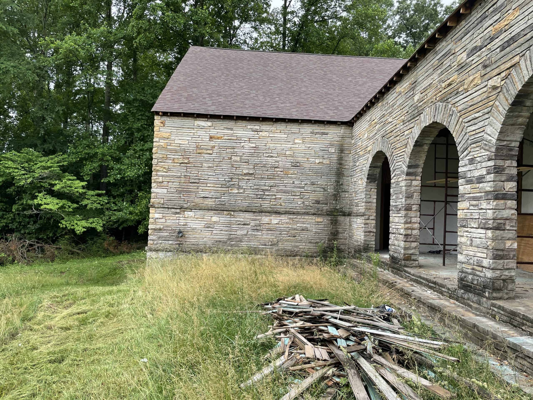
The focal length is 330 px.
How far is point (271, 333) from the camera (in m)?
4.16
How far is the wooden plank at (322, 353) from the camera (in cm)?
358.6
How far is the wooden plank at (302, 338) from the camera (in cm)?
388.9
